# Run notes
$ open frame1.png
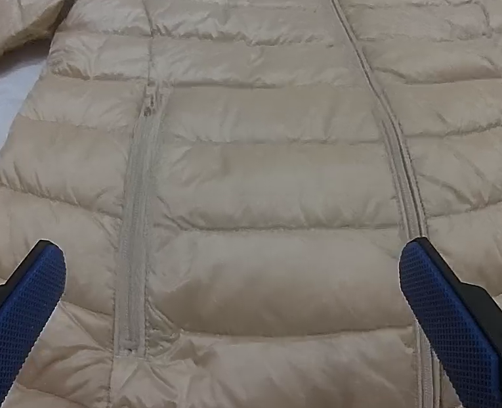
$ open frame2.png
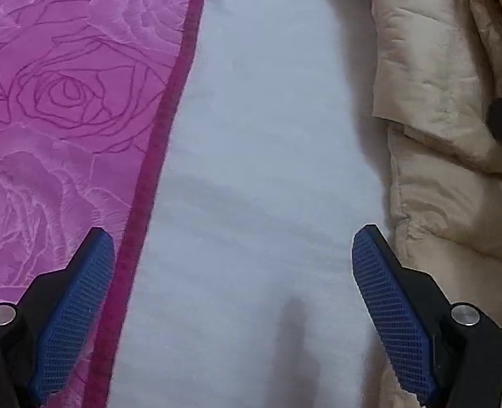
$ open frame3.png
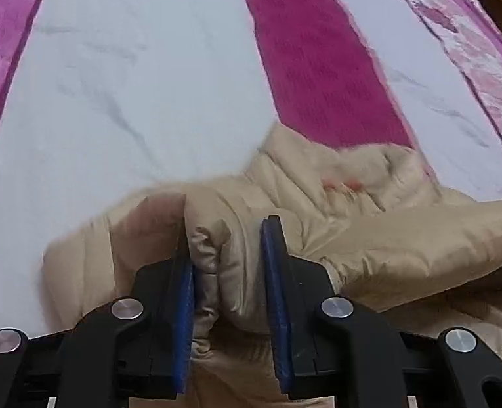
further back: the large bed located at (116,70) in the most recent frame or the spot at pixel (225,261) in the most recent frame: The large bed located at (116,70) in the most recent frame.
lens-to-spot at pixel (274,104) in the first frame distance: 22.0cm.
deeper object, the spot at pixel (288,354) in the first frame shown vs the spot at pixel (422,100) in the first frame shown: The spot at pixel (422,100) in the first frame shown.
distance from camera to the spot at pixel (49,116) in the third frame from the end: 21.0cm.
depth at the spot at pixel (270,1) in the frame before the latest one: 21.8cm.
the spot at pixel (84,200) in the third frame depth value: 29.6cm.
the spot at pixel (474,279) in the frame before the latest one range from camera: 15.1cm.
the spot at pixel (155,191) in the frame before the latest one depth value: 16.0cm.
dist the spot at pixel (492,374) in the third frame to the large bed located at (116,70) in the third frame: 40.3cm.
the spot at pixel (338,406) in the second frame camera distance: 13.9cm.
